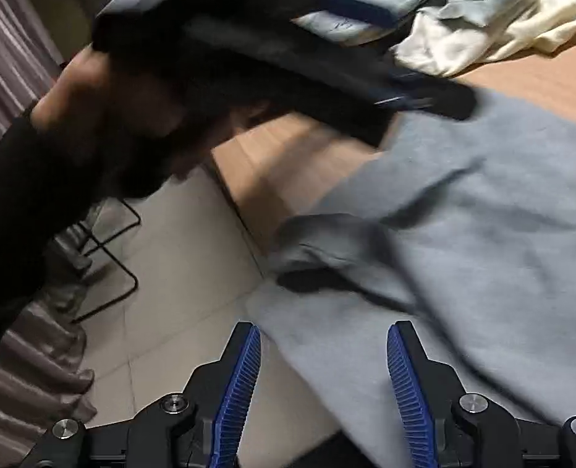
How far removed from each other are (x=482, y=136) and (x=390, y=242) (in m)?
0.089

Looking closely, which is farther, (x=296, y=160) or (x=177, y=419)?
(x=296, y=160)

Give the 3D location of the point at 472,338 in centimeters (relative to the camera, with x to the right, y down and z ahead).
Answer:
(6.6, 3.9, 12.5)

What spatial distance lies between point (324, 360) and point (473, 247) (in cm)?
7.9

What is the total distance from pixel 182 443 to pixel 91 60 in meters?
0.124

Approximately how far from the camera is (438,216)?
170 millimetres

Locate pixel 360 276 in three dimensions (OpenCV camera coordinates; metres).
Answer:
(0.031, 0.019, 0.166)

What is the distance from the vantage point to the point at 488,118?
19.9 centimetres

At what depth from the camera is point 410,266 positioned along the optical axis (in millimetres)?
156

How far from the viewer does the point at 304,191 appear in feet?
0.760

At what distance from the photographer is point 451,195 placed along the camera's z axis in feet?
0.573

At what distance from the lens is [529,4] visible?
201mm

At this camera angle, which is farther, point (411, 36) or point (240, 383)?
point (411, 36)

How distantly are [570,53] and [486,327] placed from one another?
24.1 centimetres

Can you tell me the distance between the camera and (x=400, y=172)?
0.653 feet

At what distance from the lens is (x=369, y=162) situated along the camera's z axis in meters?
0.217
